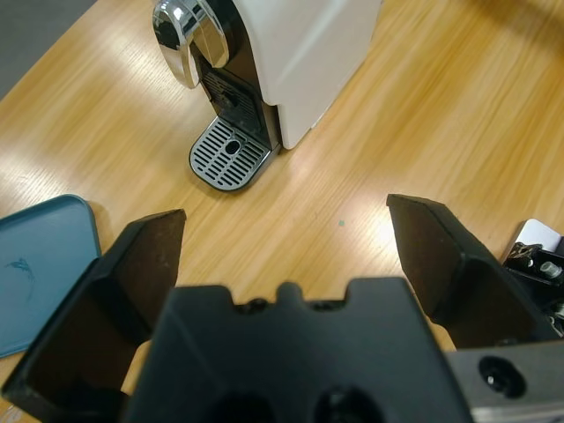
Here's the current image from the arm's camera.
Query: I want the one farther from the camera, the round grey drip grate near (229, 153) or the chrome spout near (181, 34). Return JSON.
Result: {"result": "round grey drip grate"}
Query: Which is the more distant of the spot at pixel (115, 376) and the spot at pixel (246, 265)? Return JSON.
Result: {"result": "spot at pixel (246, 265)"}
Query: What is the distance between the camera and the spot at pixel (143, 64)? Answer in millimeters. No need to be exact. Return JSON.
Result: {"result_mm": 374}
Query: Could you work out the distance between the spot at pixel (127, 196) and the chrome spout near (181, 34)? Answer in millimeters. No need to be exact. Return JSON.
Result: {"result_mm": 236}
